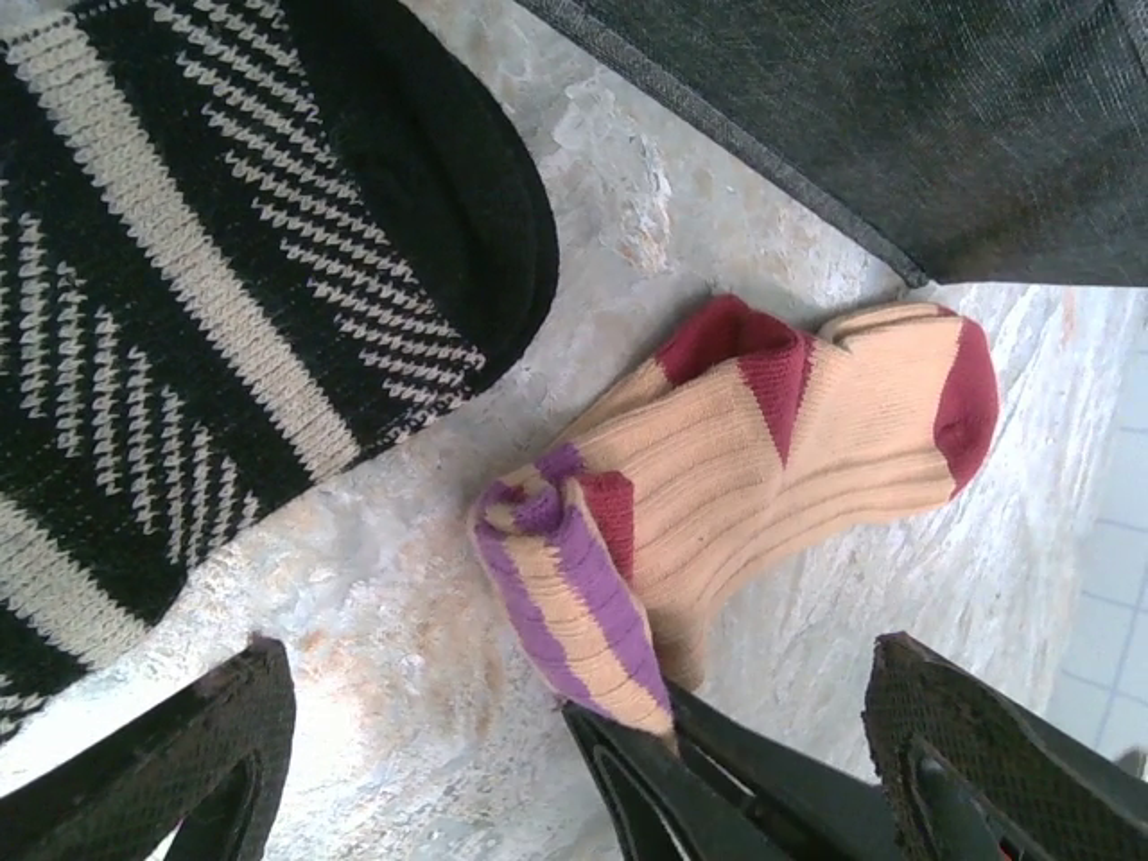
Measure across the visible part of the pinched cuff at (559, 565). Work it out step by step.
True size ≈ 5.7 cm
Edge pixels: (539, 463), (588, 709)
Size in the image = √((588 − 539)² + (709 − 463)²) = 251 px
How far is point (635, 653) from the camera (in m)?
0.156
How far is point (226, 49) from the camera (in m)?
0.108
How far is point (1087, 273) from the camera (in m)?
0.223
